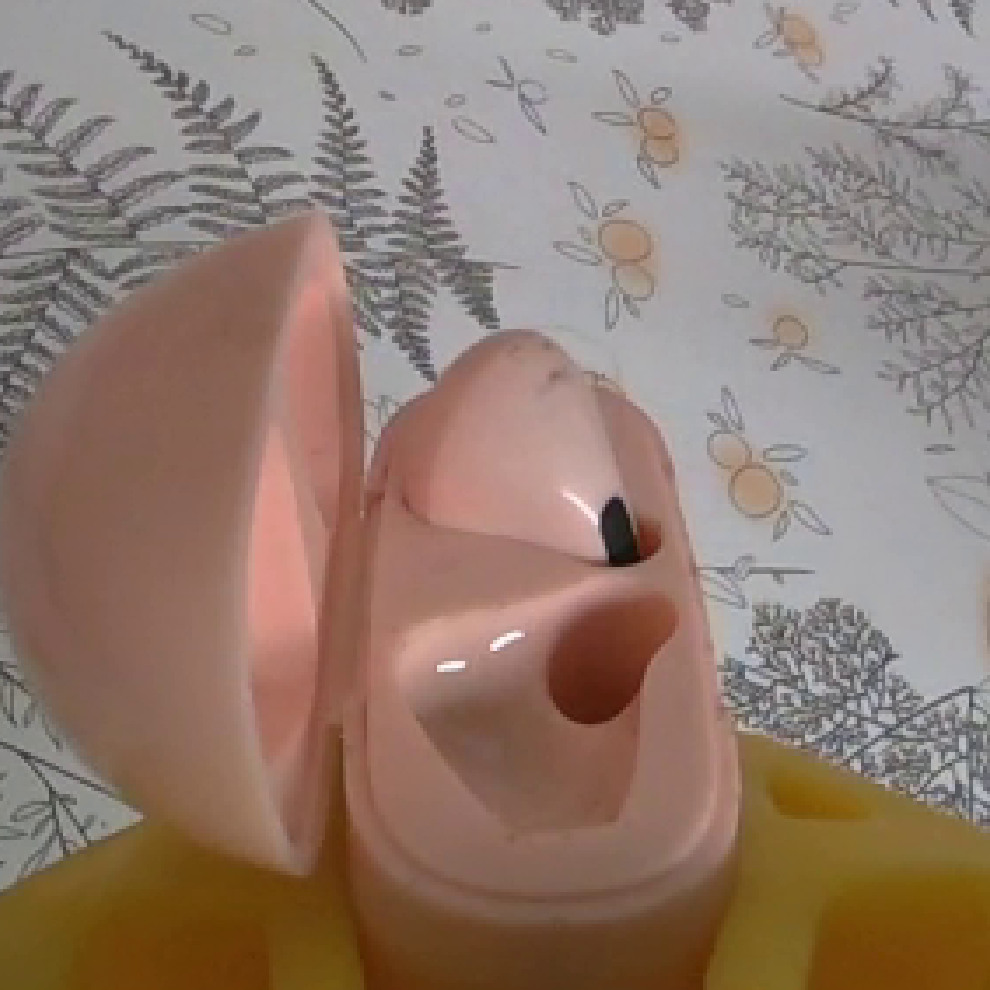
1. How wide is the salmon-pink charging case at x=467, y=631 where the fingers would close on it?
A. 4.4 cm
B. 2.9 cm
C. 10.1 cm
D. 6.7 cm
A
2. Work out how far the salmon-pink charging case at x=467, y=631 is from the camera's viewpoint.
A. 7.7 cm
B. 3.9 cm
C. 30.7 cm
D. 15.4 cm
A
